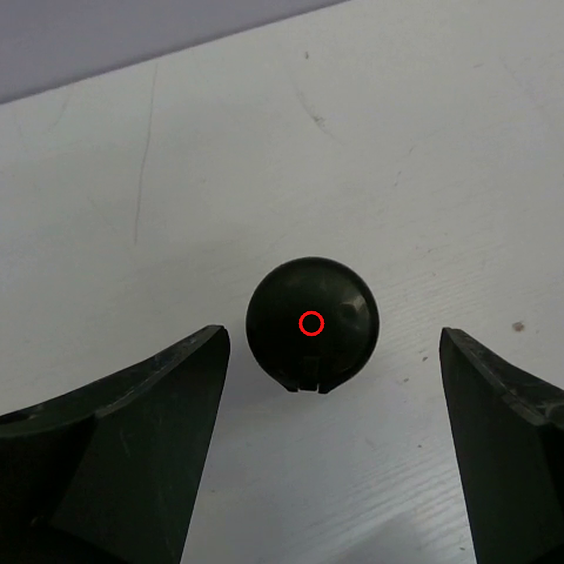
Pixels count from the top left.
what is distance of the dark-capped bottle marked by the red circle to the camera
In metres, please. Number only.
0.137
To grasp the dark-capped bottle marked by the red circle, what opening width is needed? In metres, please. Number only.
0.040
